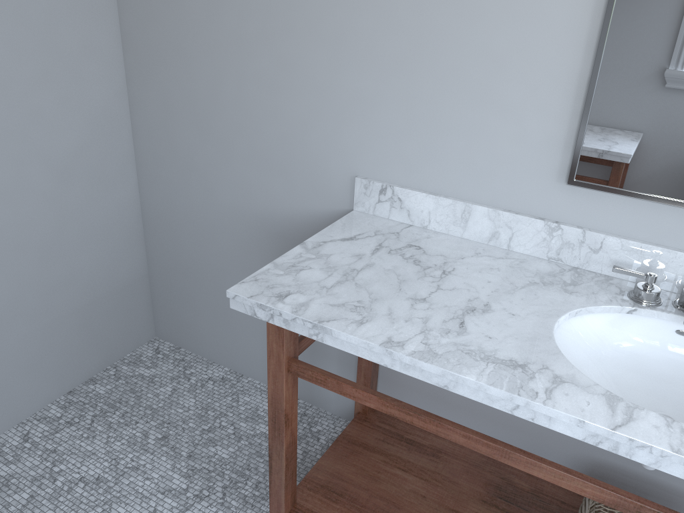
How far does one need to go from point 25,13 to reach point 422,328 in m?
1.55

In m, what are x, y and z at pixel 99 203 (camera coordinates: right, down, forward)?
(-0.92, -0.20, 2.25)

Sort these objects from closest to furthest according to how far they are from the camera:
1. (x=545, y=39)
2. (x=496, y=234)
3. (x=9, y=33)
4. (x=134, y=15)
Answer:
(x=545, y=39)
(x=496, y=234)
(x=9, y=33)
(x=134, y=15)

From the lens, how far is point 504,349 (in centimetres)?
123

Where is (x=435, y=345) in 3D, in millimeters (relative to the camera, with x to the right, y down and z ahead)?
(194, 186, 1234)

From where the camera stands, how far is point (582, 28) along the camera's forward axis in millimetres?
1389

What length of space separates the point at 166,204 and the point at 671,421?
74.3 inches

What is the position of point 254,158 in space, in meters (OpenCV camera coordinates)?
(-0.30, -0.34, 2.04)

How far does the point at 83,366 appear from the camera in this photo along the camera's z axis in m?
2.39

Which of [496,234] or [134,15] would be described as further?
[134,15]

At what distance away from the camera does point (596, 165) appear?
1460 millimetres

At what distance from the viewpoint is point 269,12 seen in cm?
179

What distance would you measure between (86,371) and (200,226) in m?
0.77

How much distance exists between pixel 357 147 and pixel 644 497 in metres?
1.35

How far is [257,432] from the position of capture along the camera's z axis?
2.20 meters

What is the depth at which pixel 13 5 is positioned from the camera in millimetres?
1782

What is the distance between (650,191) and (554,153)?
0.80ft

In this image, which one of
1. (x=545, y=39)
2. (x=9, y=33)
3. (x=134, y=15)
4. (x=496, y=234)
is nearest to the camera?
(x=545, y=39)

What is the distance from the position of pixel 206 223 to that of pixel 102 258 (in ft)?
1.47

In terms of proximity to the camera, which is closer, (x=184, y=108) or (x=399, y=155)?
(x=399, y=155)

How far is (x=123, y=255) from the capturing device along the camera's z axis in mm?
2420

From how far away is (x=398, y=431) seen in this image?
201 cm

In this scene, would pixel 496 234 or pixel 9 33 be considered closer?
pixel 496 234
